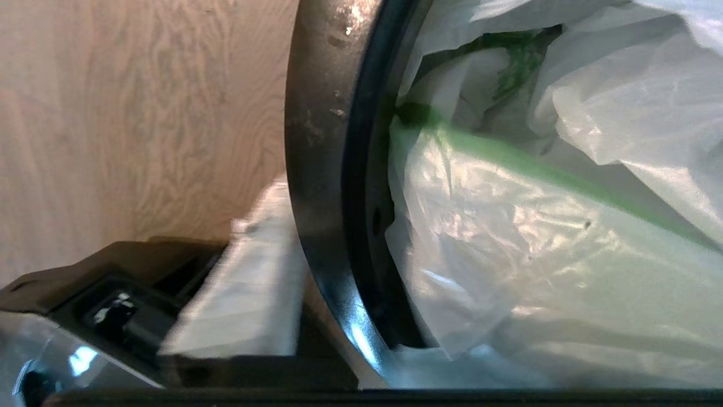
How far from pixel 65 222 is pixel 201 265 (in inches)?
13.55

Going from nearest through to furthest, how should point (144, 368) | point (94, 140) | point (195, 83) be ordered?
point (144, 368)
point (195, 83)
point (94, 140)

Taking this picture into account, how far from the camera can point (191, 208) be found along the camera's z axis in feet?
1.838

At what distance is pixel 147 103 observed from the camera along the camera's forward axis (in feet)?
1.603

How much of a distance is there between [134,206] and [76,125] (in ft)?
0.471

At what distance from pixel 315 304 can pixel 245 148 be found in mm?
263

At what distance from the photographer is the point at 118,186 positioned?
58.7 centimetres

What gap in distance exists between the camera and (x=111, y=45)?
464 mm

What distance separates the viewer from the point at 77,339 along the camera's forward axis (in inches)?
13.76

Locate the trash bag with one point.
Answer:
(536, 226)

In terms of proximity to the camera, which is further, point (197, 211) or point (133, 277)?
point (197, 211)

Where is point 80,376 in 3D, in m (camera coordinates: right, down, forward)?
(-0.288, 0.174, 0.371)

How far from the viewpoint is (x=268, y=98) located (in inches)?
17.05

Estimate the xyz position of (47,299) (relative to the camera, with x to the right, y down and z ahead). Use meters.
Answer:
(-0.317, 0.094, 0.365)

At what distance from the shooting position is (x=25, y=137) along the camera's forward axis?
23.49 inches

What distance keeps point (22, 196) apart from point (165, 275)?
1.420 feet

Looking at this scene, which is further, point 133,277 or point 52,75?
point 52,75

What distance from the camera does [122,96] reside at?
496 mm
